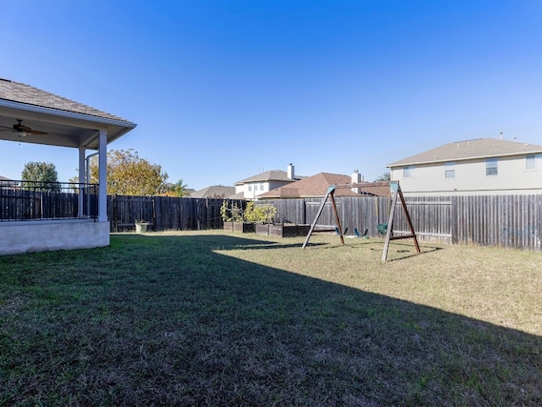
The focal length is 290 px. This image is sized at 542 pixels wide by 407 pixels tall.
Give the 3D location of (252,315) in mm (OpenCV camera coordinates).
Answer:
(-192, 1204, 3096)

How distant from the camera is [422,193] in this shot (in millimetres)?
20040

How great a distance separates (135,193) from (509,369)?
23.8m

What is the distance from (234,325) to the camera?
2832mm

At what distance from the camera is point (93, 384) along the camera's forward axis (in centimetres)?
185

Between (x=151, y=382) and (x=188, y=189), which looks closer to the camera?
(x=151, y=382)

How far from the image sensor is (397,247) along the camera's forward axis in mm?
8614

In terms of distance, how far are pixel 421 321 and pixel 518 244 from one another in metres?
7.27

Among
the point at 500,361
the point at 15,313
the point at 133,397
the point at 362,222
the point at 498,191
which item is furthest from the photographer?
the point at 498,191

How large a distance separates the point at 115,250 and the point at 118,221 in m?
6.72

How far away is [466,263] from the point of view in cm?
618

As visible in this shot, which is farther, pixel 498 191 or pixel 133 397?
pixel 498 191

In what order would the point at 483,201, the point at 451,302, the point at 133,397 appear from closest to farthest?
the point at 133,397
the point at 451,302
the point at 483,201

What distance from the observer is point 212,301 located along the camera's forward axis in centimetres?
353

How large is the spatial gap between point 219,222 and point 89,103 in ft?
27.9

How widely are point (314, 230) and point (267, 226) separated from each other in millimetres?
3205

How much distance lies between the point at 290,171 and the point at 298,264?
28210mm

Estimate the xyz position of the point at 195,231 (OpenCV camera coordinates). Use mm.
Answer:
(-3562, 1319, 13791)

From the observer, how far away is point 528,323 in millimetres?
2957

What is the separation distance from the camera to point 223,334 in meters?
2.63

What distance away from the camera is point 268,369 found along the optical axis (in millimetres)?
2074

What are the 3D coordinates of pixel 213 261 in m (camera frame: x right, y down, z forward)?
(-1.18, 1.20, 5.99)

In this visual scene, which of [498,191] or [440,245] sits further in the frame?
[498,191]
